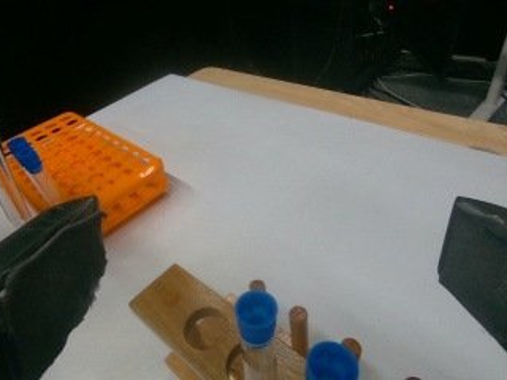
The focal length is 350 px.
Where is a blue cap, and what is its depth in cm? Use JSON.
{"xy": [255, 306], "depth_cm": 13.2}
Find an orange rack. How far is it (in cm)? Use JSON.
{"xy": [97, 165], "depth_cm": 37.7}
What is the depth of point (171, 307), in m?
0.181
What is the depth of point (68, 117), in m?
0.498
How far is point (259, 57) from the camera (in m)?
1.662
